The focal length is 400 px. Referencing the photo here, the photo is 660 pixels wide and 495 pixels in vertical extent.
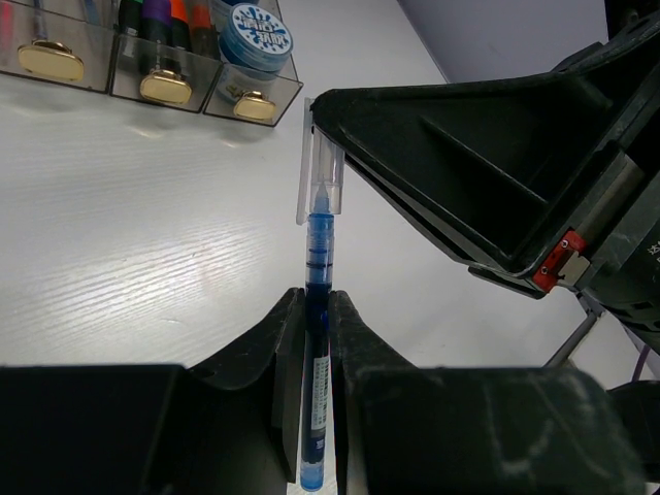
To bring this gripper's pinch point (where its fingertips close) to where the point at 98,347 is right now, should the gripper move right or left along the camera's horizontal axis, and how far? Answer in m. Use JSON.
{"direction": "left", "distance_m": 0.148}

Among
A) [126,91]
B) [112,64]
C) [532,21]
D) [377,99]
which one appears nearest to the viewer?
[377,99]

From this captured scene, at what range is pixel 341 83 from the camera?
529 mm

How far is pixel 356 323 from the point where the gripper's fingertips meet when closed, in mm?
46

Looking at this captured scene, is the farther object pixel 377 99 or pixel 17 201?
pixel 17 201

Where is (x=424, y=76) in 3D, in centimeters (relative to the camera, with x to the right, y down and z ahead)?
(14.9, -28.8, 65.6)

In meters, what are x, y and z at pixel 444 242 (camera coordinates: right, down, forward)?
(0.044, -0.004, 0.159)

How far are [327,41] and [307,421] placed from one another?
535mm

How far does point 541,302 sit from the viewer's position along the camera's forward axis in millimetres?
571

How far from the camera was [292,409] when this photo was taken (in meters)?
0.109

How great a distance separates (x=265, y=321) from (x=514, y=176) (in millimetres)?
95

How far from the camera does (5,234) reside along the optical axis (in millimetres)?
261

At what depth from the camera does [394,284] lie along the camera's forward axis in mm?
430

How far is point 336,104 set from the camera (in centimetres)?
13.1

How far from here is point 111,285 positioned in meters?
0.283

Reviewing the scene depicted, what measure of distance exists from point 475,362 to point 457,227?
0.364 metres

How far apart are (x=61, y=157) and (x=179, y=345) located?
16.8 cm

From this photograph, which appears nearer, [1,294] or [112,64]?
[1,294]

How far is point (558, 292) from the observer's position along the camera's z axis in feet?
1.994

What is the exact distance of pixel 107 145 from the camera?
1.060 ft

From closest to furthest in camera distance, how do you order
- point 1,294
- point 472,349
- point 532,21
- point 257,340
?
point 257,340 < point 1,294 < point 472,349 < point 532,21

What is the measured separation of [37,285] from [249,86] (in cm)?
23.6

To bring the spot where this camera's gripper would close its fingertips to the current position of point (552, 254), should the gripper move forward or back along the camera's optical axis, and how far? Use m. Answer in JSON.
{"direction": "back", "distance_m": 0.027}

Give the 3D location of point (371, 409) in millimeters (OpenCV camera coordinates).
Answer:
(3, 13, 33)

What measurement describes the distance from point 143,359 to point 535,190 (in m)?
0.260

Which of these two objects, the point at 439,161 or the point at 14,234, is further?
the point at 14,234

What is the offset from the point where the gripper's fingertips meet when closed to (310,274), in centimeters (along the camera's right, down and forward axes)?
(-0.2, -0.8, -0.3)
